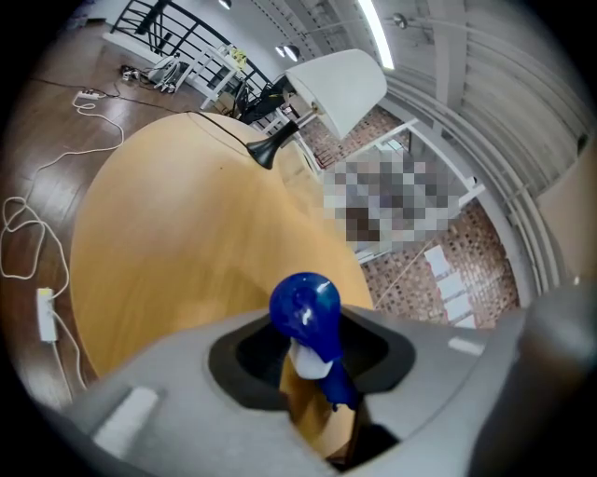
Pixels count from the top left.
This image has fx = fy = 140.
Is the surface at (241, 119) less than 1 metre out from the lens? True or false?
false

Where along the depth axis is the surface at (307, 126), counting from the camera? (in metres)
2.55 metres

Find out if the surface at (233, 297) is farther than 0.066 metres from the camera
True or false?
true

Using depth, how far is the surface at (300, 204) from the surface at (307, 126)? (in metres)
3.08 metres

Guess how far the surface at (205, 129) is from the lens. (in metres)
0.21 metres

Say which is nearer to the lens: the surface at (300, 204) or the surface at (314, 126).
the surface at (300, 204)

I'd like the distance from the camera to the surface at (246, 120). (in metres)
1.60 metres

